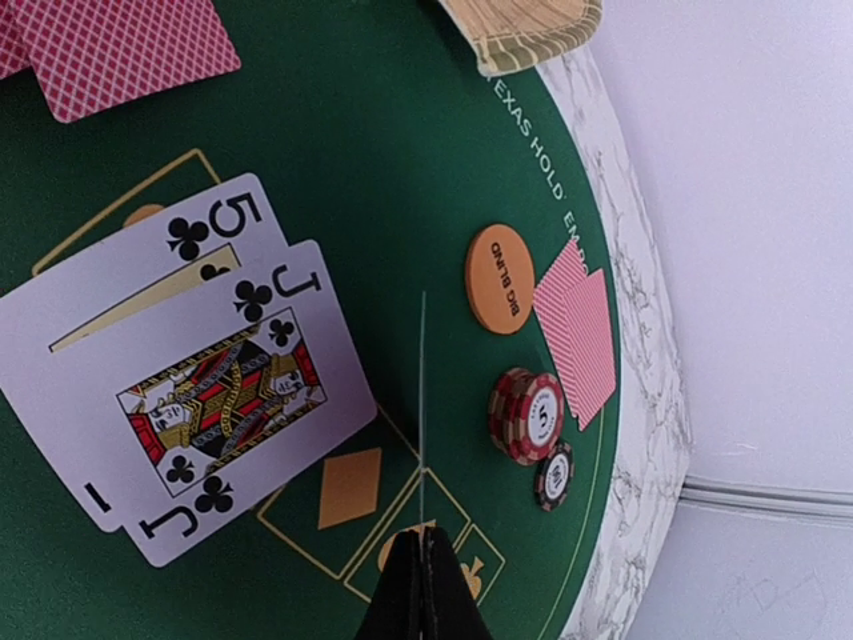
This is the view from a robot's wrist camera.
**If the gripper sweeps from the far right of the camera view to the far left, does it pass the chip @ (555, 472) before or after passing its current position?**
before

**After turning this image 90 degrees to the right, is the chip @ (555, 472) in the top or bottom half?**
bottom

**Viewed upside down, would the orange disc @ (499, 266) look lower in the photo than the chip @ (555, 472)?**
yes

